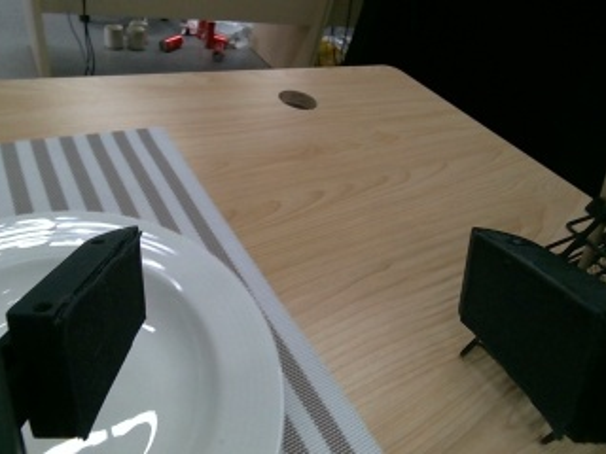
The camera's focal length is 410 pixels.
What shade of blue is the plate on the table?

The plate is white, not blue.

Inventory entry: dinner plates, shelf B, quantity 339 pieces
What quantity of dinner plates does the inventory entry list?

339 pieces

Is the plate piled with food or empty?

The plate looks empty.

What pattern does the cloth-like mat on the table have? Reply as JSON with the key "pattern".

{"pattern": "stripes"}

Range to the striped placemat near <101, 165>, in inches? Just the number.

13.0

